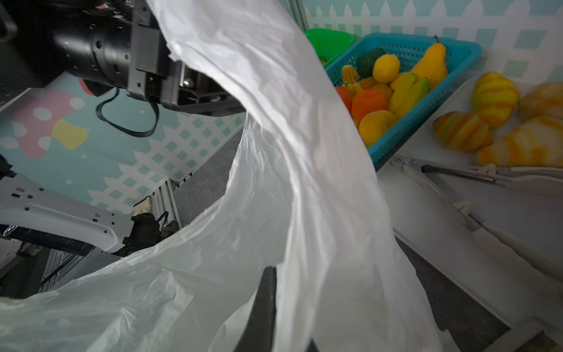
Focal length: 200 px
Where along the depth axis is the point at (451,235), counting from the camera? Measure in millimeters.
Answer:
Roughly 305mm.
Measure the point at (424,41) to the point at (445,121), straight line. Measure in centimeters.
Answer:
My estimate is 17.7cm.
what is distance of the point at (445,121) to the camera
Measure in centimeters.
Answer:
It's roughly 36.9cm from the lens.
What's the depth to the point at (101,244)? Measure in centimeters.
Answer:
The camera is 37.6cm from the point at (101,244).
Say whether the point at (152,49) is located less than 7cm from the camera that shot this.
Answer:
no
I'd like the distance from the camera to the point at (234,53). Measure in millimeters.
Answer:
About 69mm from the camera.
